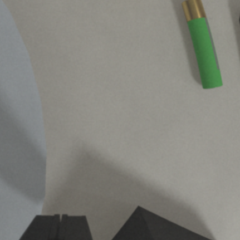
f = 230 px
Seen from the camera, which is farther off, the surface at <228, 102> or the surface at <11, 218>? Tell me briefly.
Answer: The surface at <228, 102> is more distant.
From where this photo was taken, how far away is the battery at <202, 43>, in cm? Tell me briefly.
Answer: 9.9 cm or so.
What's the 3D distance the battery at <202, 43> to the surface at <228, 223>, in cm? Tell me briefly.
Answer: About 11.0 cm, straight-line.
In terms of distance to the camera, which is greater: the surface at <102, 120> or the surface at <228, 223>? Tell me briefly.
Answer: It's the surface at <228, 223>.
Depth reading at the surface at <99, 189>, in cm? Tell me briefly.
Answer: The camera is 11.1 cm from the surface at <99, 189>.
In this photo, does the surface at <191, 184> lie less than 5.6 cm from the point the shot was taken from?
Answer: no
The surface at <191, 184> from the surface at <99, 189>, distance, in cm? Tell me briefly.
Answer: 5.0 cm or so.
